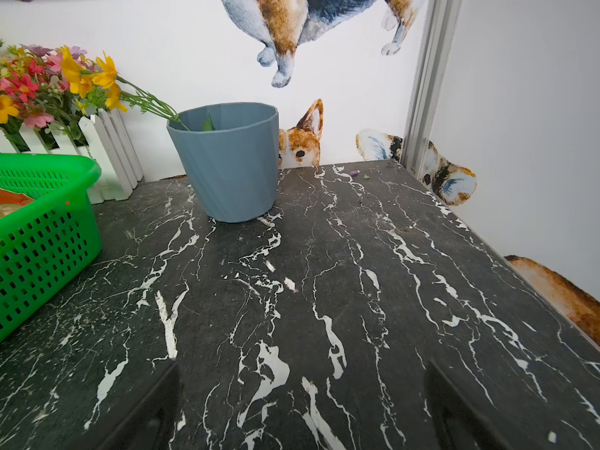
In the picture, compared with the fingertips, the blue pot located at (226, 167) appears higher.
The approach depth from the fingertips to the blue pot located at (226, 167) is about 22.3 cm.
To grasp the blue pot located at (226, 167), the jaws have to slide left.
